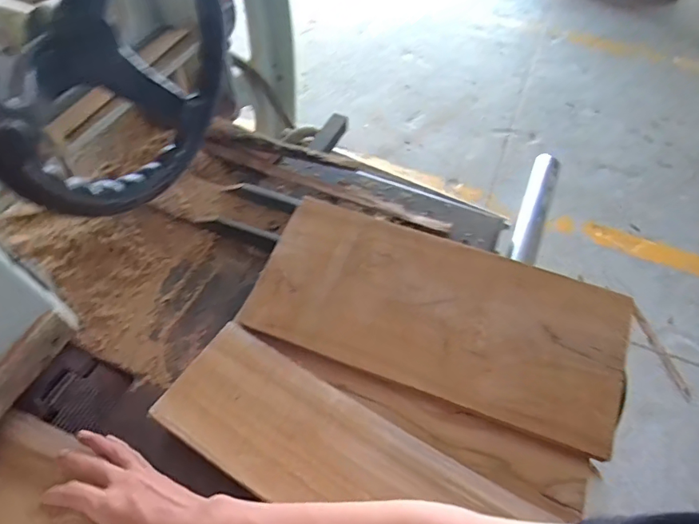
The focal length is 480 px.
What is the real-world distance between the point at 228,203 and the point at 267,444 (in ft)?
1.32

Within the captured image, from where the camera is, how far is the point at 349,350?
60.7 cm

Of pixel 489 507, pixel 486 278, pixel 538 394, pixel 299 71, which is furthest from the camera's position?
pixel 299 71

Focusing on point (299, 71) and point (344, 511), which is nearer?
point (344, 511)

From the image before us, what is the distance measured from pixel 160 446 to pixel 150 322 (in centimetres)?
17.8

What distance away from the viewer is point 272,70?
115.1cm

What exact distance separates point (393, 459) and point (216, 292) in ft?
1.17

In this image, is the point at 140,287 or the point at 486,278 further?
the point at 140,287

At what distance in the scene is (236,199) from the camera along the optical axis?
2.571 ft

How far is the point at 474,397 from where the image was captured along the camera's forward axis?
0.57 metres

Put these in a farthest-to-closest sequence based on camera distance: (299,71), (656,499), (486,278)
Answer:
(299,71) > (656,499) > (486,278)

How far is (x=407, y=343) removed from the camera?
1.953 feet

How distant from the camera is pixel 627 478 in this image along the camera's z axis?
4.595 feet

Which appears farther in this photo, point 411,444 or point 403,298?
point 403,298

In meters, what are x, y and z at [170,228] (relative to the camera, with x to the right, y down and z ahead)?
(-0.283, -0.053, 0.765)

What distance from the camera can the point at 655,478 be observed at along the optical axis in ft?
4.59

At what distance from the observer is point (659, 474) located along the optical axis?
1.41m

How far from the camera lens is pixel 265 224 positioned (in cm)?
76.6

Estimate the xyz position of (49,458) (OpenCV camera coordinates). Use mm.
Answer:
(-333, 218, 540)

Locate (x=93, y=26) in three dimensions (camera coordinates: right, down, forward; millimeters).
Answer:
(-159, -146, 302)

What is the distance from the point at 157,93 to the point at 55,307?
35.3 centimetres

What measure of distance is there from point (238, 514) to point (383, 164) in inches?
74.36

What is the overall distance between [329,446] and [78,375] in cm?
34.6
